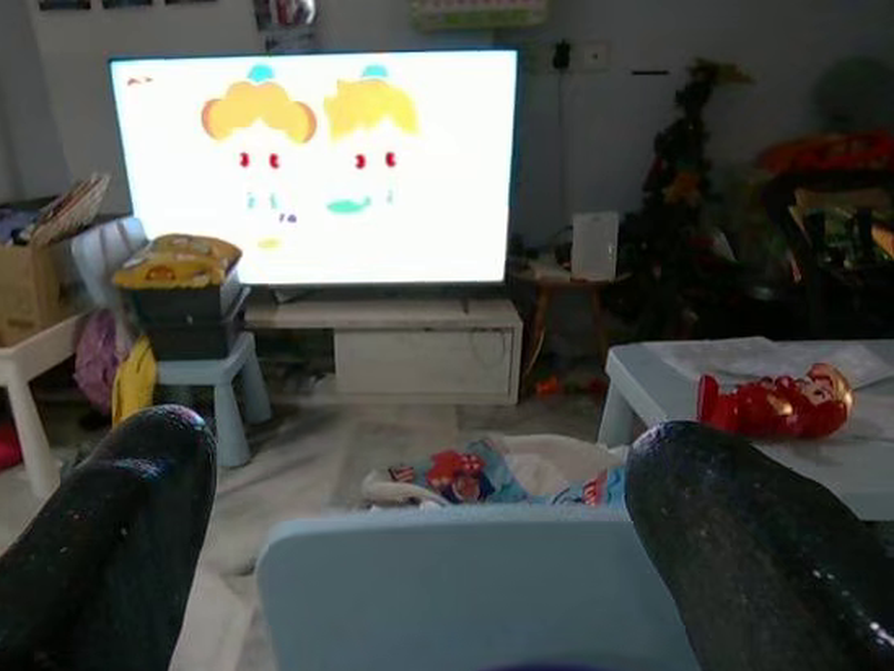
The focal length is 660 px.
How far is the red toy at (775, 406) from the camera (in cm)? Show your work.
Real span: about 8.5 cm
Endpoints: (775, 378), (775, 437)
Span in pixels = 437 - 378 = 59 px
Distance from the camera = focal length * real span / span in pixels = 660 * 8.5 / 59 = 95.1 cm
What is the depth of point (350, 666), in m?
0.52
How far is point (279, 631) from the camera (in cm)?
51.0
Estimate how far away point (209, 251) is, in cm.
176.9
